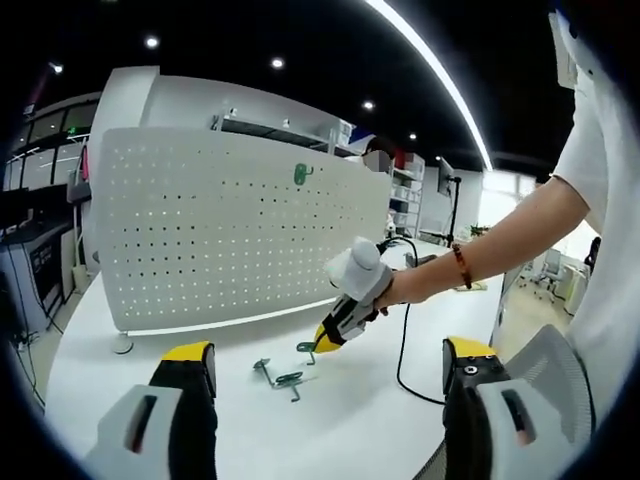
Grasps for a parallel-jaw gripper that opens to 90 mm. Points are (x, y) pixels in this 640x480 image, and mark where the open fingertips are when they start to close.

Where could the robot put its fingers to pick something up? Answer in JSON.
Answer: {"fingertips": [[255, 377], [272, 363]]}

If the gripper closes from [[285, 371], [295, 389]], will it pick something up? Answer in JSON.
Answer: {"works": true}

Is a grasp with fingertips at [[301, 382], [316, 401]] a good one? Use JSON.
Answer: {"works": false, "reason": "misses"}

